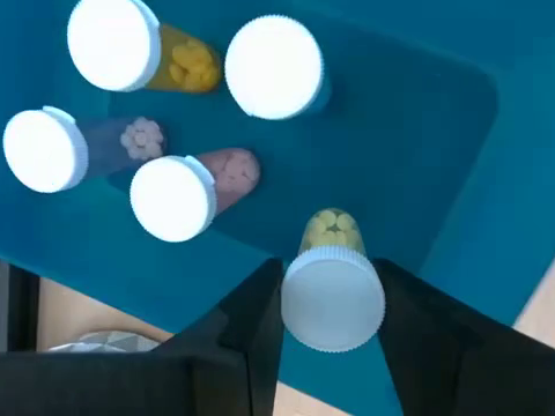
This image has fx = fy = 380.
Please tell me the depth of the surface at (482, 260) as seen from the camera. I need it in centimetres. That's 12.7 centimetres.
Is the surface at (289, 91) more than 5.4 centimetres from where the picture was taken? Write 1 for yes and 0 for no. 1
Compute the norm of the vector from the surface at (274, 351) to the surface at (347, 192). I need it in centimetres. Around 9.4 centimetres, point to point.
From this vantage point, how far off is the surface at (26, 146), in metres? Estimated at 0.119 metres.
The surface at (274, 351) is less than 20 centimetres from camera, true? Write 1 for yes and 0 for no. 1
